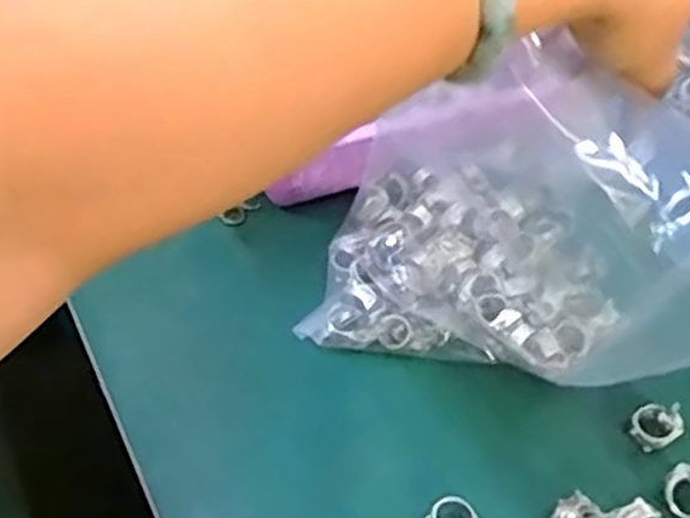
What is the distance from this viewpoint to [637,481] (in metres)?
0.479

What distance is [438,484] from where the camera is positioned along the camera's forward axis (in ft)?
1.551

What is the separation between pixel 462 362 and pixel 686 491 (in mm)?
142

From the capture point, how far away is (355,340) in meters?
0.528

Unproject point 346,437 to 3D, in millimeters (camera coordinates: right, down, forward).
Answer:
(0, 107, 488)

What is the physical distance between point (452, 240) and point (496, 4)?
0.984 feet

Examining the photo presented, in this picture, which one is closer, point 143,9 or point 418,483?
point 143,9

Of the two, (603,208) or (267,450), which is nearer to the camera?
(267,450)

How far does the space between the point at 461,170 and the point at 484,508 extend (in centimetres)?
23.2

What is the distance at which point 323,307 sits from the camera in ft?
1.797

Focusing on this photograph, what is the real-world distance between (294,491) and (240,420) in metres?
0.055

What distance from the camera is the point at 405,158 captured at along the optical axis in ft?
1.875

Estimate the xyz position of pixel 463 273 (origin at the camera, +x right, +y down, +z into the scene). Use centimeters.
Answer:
(7.4, 1.0, 52.6)

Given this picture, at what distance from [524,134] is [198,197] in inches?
14.80

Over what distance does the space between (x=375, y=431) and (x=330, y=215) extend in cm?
18.6

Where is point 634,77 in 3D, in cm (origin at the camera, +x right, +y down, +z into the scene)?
(11.3, -7.1, 34.1)

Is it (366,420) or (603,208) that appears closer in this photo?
(366,420)

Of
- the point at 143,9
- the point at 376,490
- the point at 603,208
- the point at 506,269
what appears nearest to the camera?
the point at 143,9

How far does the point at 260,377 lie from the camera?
1.678ft

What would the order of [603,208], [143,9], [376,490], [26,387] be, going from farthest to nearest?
[26,387], [603,208], [376,490], [143,9]

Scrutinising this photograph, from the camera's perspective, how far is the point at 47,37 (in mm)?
190

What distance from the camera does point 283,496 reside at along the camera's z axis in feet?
1.506

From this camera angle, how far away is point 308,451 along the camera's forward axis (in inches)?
18.84
